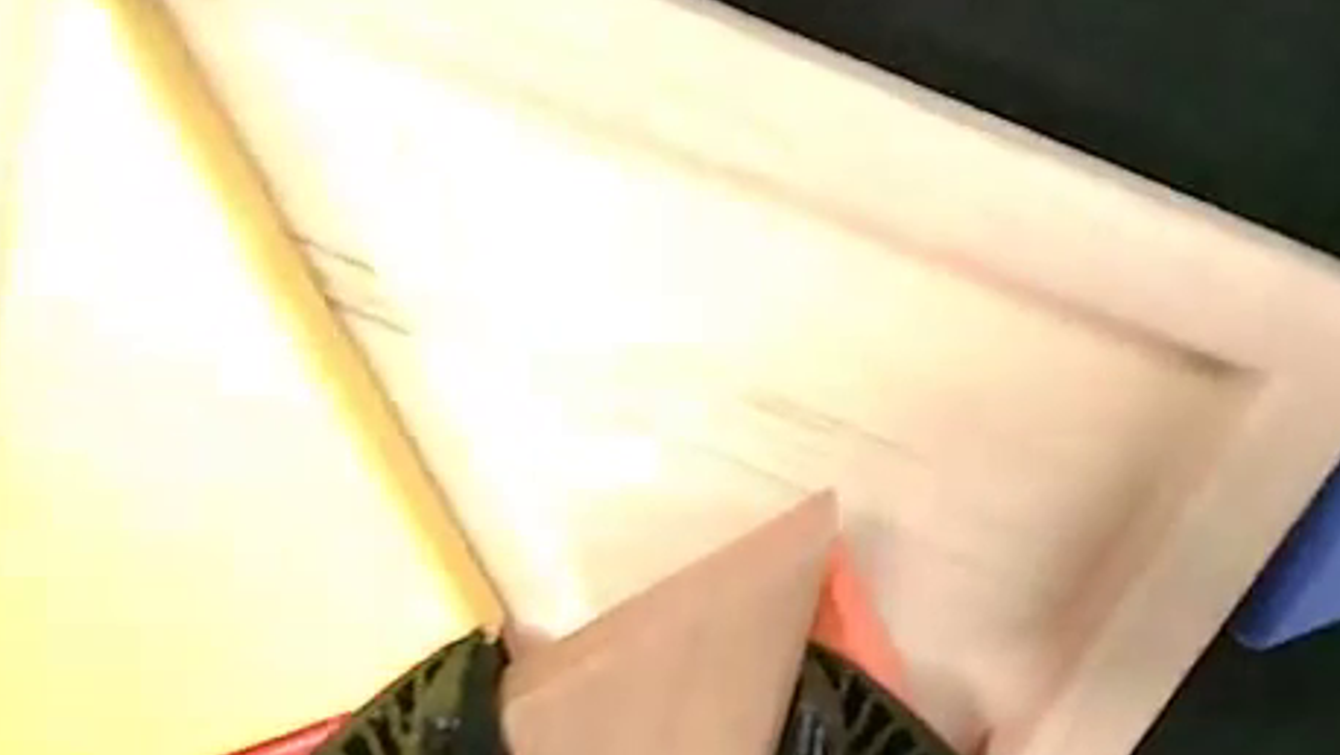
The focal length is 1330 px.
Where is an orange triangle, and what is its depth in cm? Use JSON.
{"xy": [648, 718], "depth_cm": 11.7}
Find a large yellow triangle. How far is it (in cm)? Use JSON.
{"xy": [212, 545], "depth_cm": 12.5}
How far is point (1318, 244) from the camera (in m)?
0.113
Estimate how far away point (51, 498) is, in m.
0.123
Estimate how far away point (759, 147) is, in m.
0.105
